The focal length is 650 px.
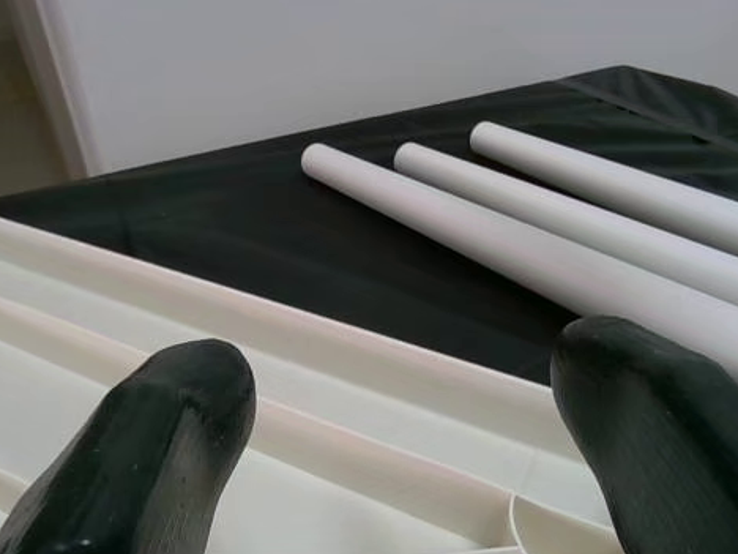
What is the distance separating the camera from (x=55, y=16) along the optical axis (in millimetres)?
534

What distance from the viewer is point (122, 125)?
0.594 meters

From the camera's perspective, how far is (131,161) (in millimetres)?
614

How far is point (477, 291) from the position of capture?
1.226 ft

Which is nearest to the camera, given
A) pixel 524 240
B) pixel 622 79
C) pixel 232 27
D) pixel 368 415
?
pixel 368 415

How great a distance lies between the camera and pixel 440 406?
275 millimetres

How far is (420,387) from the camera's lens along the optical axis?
277mm

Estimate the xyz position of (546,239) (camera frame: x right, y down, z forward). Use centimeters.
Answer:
(9.4, -2.0, 34.7)

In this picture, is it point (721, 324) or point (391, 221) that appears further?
point (391, 221)

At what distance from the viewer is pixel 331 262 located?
40.4cm

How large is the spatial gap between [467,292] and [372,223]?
3.84 inches

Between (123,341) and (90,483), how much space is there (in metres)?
0.279

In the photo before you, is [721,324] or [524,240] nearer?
[721,324]

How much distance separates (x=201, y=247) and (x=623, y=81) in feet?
1.817

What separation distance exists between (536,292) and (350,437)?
142mm

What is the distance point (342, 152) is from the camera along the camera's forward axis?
0.536 m

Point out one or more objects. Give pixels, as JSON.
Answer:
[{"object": "plain white wall", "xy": [355, 3]}]

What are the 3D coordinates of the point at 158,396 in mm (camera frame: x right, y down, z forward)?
(-24, 14, 73)
